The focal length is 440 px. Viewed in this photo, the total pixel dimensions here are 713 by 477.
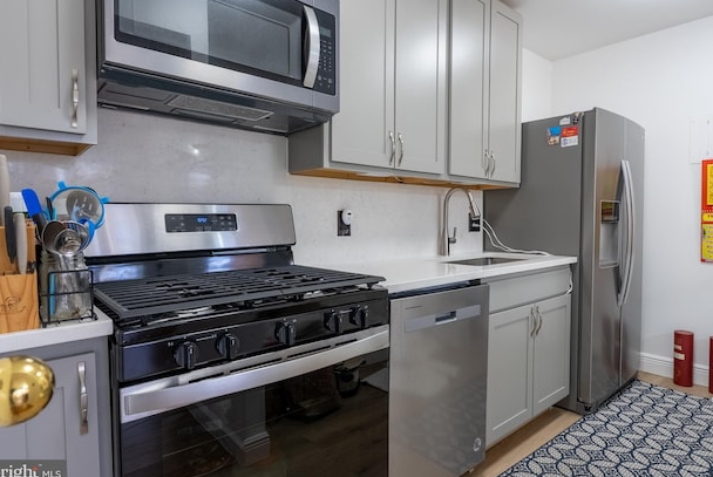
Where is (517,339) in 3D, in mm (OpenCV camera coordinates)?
(785, 491, 2116)

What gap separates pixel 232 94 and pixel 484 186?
6.00ft

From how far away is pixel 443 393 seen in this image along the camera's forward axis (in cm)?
168

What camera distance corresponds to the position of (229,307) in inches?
42.9

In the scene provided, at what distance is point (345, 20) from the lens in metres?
1.72

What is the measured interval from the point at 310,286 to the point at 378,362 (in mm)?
369

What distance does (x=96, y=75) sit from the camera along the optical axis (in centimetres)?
117

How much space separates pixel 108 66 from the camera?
1.13 meters

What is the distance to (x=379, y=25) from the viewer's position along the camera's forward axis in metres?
1.84

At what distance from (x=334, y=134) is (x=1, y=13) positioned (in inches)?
40.3

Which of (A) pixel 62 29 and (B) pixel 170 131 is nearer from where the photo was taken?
(A) pixel 62 29

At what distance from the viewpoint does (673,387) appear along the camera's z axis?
2873mm

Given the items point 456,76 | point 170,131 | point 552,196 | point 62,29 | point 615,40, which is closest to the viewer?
point 62,29

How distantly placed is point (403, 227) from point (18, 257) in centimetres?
180

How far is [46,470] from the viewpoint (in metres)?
0.91

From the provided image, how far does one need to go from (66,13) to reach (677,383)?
3748 mm

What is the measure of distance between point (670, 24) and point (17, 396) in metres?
3.87

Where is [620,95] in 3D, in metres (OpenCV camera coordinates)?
(1.97, -1.07, 3.22)

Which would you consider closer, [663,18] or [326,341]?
[326,341]

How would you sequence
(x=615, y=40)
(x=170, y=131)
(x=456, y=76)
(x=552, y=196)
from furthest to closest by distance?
(x=615, y=40)
(x=552, y=196)
(x=456, y=76)
(x=170, y=131)

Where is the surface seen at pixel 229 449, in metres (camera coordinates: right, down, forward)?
(-0.31, 0.52, 1.07)

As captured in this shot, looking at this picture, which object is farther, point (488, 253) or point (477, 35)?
point (488, 253)

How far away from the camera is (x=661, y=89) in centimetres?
304
